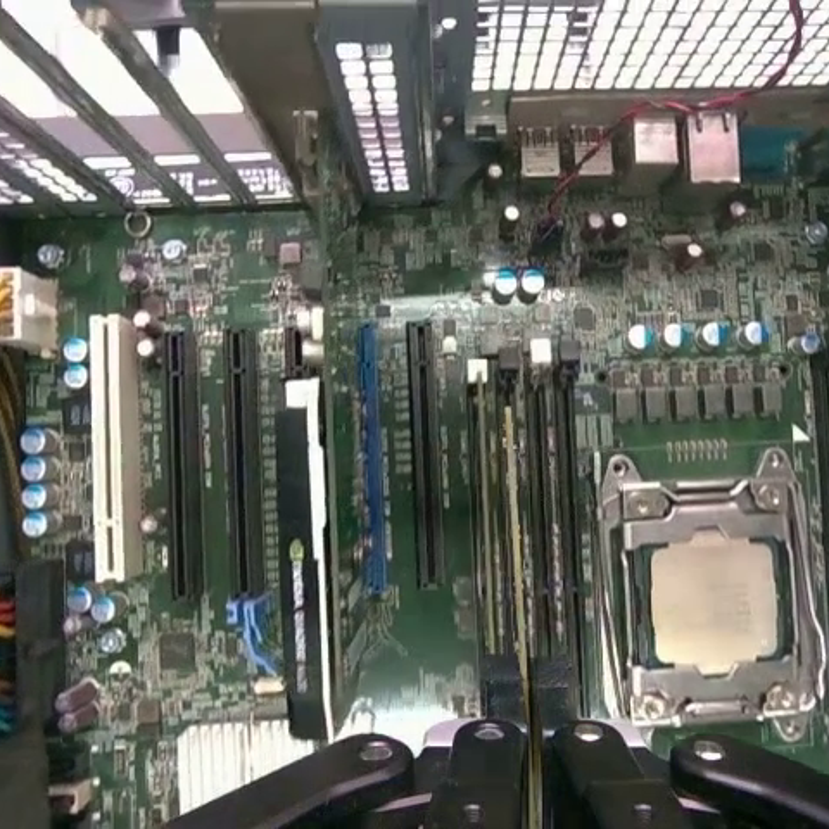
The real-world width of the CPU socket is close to 73mm.
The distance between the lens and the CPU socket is 233mm.
